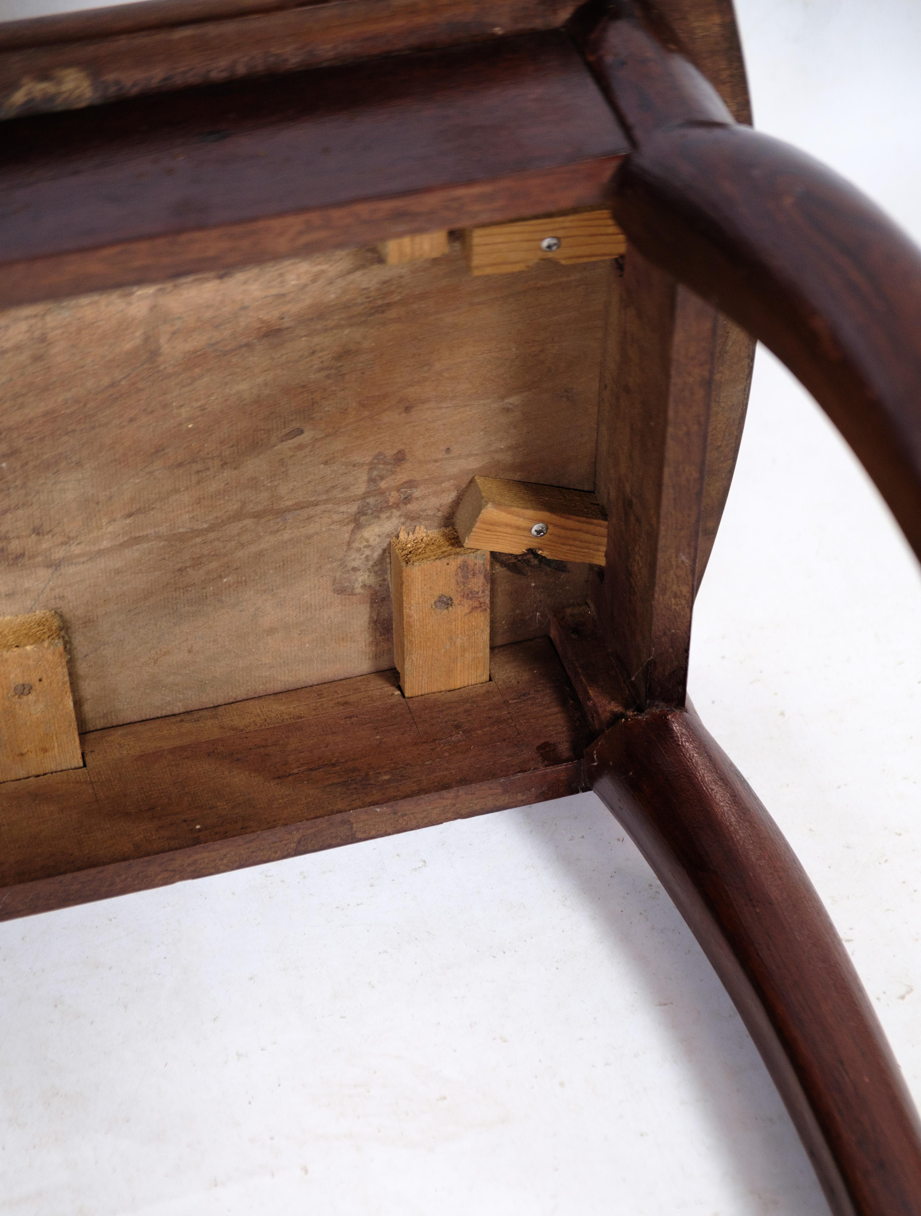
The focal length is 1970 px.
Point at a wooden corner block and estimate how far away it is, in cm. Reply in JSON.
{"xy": [439, 612], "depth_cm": 65.5}
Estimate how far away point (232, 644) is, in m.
0.656
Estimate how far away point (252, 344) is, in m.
0.593
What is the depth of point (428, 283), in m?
0.598
